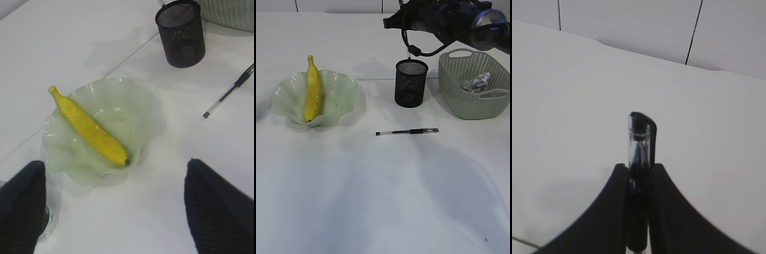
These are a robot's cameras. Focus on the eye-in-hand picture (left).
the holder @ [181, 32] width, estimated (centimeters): 7.9
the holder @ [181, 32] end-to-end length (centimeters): 13.2
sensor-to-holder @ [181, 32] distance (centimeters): 52.7
